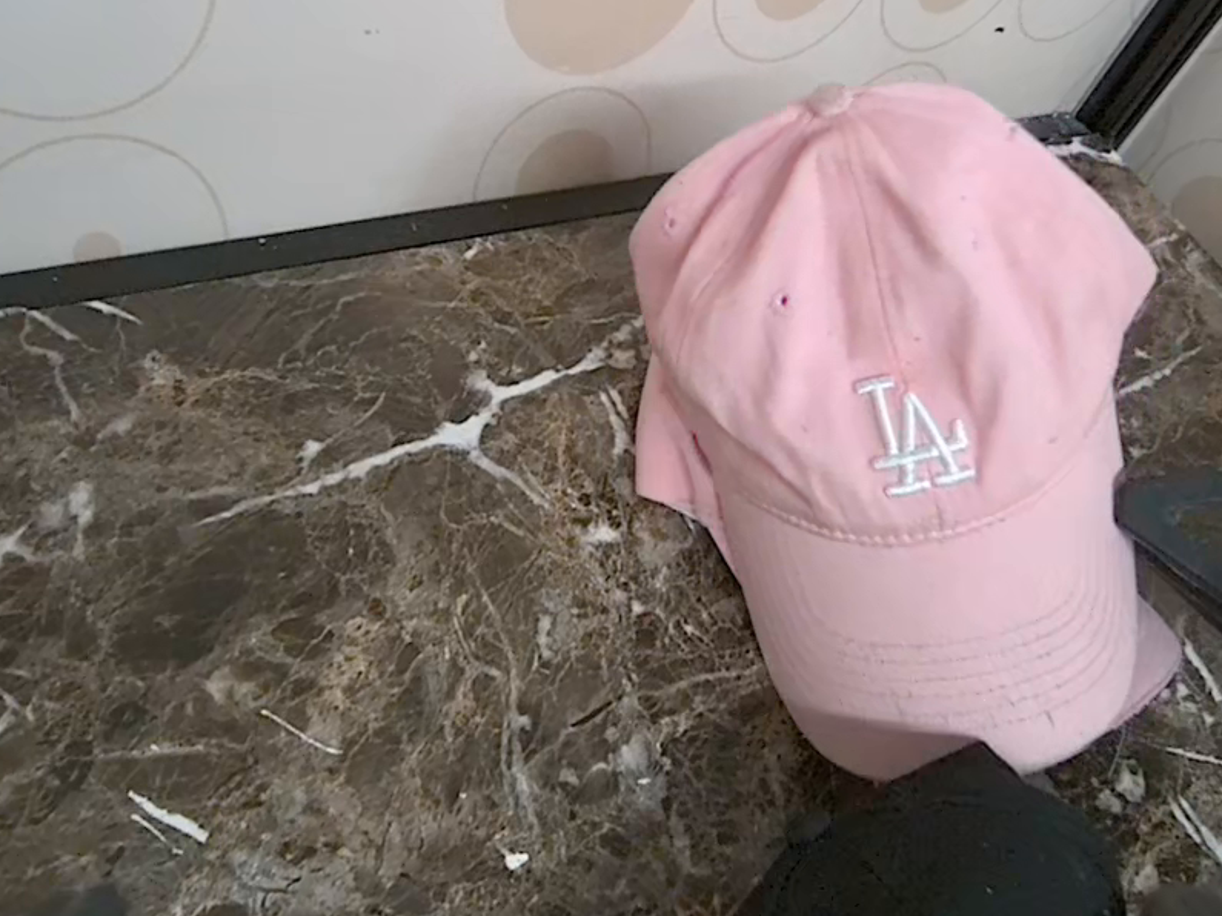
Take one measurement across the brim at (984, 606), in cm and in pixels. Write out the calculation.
Real size: about 13.0 cm
Opposite edges: (760, 645), (1135, 580)
Size in the image = sqrt((1135 - 760)^2 + (645 - 580)^2) = 381 px
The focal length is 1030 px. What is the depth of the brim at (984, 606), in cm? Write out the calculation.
Distance from the camera = focal length * real size / size in the image = 1030 * 13.0 / 381 = 35.1 cm
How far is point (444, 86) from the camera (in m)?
0.470
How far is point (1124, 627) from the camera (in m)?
0.357
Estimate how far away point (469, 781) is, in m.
0.335
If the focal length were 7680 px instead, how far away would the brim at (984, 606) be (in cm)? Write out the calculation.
Distance from the camera = focal length * real size / size in the image = 7680 * 13.0 / 381 = 262.0 cm
